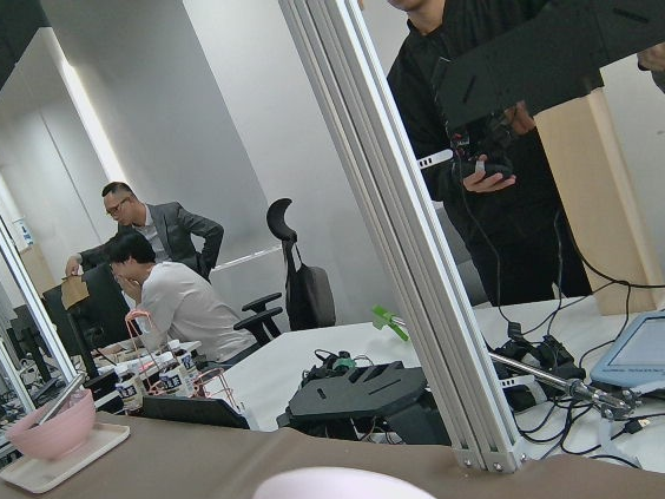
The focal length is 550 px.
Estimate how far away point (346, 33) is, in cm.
47.8
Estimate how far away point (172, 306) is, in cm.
251.3
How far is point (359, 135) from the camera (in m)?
0.51
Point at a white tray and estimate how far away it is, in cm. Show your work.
Pixel: (34, 474)
Opposite edges: (13, 483), (128, 431)
Apparent size = √((128 - 13)² + (483 - 431)²) = 126 px
Real size ≈ 26.5 cm
Distance = focal length · real size / apparent size = 550 · 26.5 / 126 = 115.7 cm
